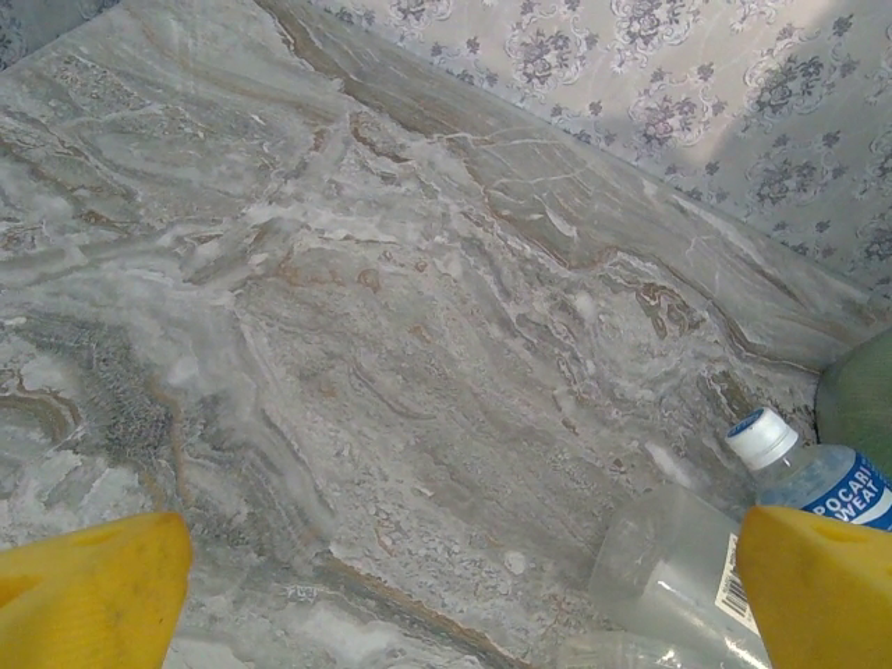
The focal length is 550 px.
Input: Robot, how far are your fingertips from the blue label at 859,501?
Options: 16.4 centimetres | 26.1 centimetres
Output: 26.1 centimetres
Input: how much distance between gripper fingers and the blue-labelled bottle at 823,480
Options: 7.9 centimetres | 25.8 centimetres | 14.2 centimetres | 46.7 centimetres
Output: 25.8 centimetres
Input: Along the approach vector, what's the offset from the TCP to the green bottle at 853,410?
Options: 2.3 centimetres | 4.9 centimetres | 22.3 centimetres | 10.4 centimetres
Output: 22.3 centimetres
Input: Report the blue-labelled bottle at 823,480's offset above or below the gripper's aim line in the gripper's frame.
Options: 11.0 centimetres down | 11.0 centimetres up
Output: 11.0 centimetres down
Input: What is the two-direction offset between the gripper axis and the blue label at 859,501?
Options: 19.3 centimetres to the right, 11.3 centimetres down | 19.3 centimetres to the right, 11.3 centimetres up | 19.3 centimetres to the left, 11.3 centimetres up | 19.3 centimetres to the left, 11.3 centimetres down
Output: 19.3 centimetres to the right, 11.3 centimetres down
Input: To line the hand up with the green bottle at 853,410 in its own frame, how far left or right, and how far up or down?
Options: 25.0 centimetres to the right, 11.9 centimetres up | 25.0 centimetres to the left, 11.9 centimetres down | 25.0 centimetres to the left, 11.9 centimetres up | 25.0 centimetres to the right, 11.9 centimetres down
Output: 25.0 centimetres to the right, 11.9 centimetres down
